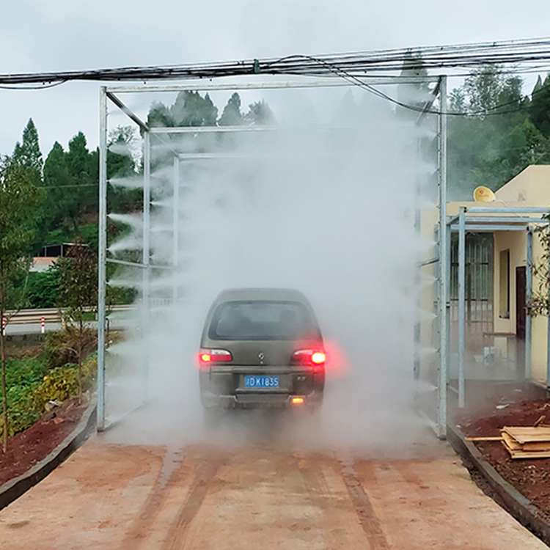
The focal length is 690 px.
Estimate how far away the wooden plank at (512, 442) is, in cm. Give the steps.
Edge pixels: (501, 433), (521, 450)
Physical span ≈ 27.1 cm
Apparent span = √((521 - 501)² + (450 - 433)²) = 26 px
Depth = focal length × physical span / apparent span = 690 × 27.1 / 26 = 719.2 cm
